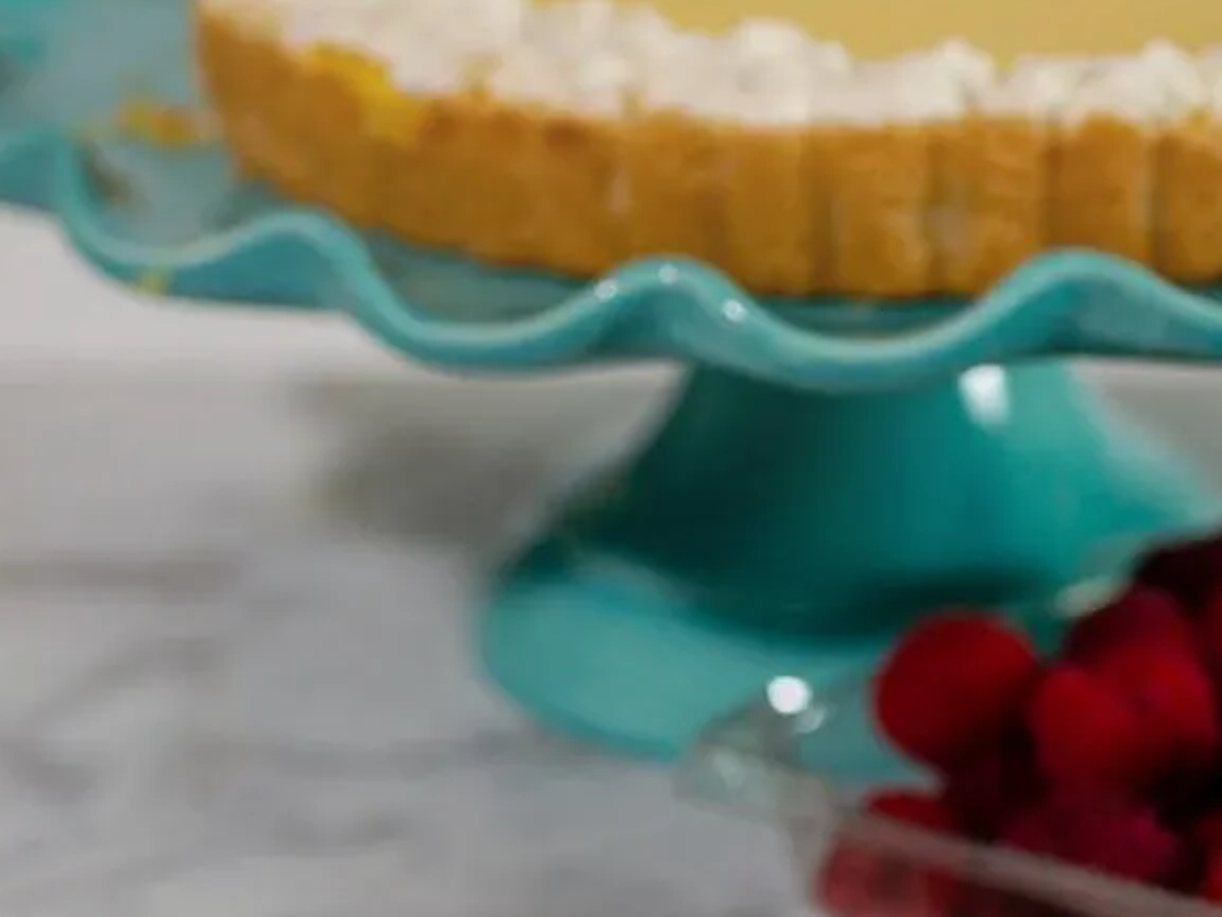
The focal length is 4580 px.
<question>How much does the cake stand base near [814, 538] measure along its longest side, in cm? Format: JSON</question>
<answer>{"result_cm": 12.2}</answer>
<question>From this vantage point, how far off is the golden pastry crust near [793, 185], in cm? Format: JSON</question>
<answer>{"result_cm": 69.5}</answer>
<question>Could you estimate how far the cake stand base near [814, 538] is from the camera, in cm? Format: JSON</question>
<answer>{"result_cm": 79.6}</answer>
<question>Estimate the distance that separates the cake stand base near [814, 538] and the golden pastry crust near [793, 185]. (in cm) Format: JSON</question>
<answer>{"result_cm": 11.2}</answer>
